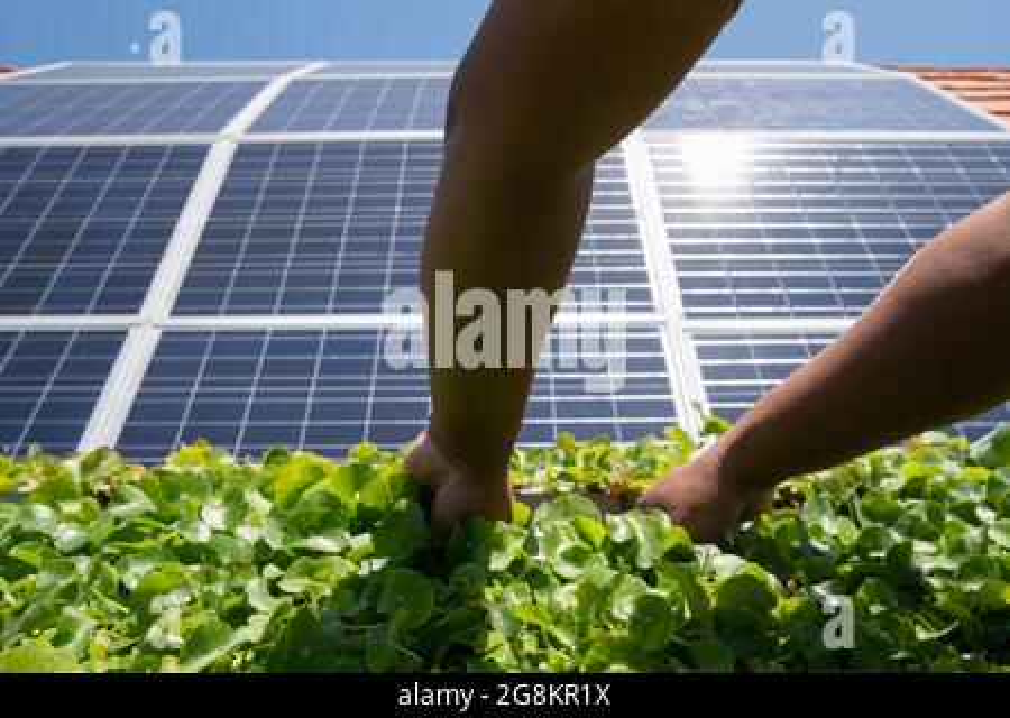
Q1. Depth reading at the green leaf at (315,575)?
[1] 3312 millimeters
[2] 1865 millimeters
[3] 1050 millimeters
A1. [3]

